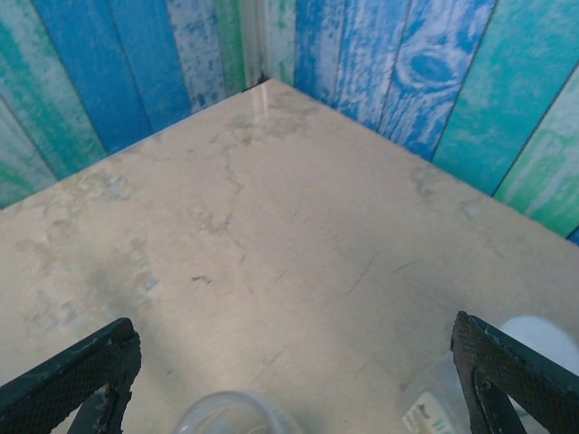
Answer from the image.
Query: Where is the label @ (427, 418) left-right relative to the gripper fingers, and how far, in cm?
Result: With respect to the gripper tips, the lateral displacement of the label @ (427, 418) is 8.9 centimetres right.
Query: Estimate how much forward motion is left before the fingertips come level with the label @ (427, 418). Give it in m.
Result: The forward distance from the fingertips along the tool axis to the label @ (427, 418) is 0.075 metres.
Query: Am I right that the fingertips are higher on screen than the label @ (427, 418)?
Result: Yes.
